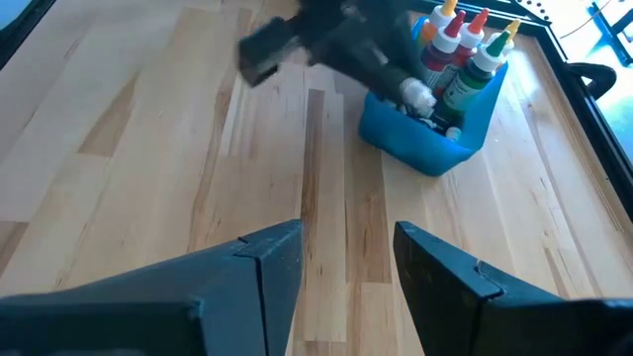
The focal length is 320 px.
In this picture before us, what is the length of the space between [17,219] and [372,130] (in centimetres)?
33.1

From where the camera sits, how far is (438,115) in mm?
403

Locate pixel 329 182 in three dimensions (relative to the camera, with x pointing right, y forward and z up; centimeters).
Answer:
(0.8, 33.6, -0.3)

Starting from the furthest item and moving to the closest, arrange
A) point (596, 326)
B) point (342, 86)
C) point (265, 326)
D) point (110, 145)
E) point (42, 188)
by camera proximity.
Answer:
point (342, 86), point (110, 145), point (42, 188), point (265, 326), point (596, 326)

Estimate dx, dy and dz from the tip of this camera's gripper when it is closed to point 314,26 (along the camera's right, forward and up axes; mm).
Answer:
(-16, 104, 121)

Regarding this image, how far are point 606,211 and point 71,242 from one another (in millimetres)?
576

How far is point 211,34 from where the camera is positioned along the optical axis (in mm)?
412

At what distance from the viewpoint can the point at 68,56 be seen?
35.0cm

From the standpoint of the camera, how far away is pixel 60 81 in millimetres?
333

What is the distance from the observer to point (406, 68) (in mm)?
251

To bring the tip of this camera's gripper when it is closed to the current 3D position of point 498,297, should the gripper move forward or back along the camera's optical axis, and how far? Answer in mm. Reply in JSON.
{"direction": "back", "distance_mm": 51}

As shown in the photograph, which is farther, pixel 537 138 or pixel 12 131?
pixel 537 138

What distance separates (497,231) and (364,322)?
18.4 centimetres

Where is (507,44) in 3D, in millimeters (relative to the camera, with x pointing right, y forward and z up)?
(204, 350, 149)

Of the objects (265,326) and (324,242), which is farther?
(324,242)

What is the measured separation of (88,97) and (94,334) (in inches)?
14.93

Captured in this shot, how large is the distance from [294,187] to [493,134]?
0.925 feet

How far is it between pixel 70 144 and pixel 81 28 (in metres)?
0.17

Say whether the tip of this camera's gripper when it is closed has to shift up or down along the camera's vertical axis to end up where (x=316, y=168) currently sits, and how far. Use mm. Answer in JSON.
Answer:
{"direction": "up", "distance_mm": 30}

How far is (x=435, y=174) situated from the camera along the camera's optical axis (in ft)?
1.18

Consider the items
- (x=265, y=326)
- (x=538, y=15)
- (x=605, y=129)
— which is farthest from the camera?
(x=538, y=15)

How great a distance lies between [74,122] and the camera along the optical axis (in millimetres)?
313

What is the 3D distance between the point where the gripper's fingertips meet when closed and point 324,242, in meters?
0.20

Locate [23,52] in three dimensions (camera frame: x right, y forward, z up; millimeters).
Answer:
(-322, 342, 136)

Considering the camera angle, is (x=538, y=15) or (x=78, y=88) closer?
(x=78, y=88)

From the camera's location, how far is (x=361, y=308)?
278 mm

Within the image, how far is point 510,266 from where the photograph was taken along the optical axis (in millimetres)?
329
